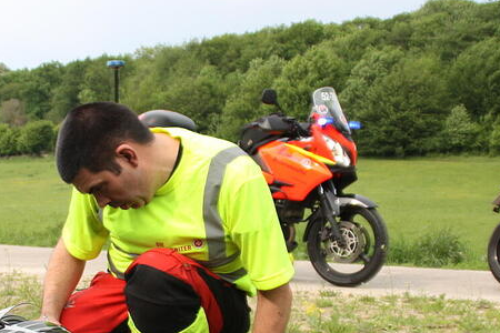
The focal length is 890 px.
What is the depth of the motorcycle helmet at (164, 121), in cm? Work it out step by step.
Edge pixels: (138, 117), (194, 121)
Physical size ≈ 29.9 cm
Size in the image = √((194 - 138)² + (121 - 117)²) = 56 px
Depth = focal length · physical size / size in the image = 890 · 29.9 / 56 = 475.2 cm
